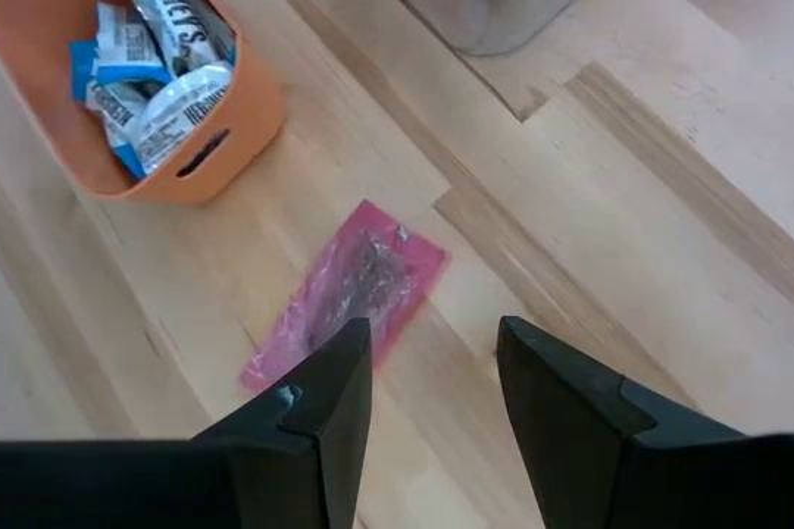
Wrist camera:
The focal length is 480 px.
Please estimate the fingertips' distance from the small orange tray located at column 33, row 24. 11.9 inches
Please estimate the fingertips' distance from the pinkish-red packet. 5.0 inches
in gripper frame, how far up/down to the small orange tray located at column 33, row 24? 3.4 inches up
